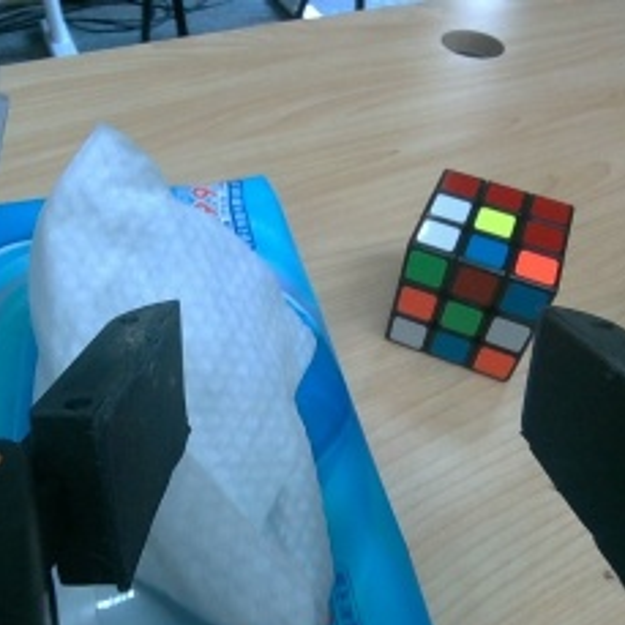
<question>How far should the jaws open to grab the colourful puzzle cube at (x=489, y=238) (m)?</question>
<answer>I'd estimate 0.055 metres.</answer>
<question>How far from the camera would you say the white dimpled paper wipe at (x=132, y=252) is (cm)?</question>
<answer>14.3 centimetres or so.</answer>
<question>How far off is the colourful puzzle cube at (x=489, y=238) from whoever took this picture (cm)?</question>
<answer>It's roughly 22.5 centimetres from the lens.</answer>
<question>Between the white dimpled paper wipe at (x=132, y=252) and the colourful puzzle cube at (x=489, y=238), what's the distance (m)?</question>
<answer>Around 0.140 metres.</answer>
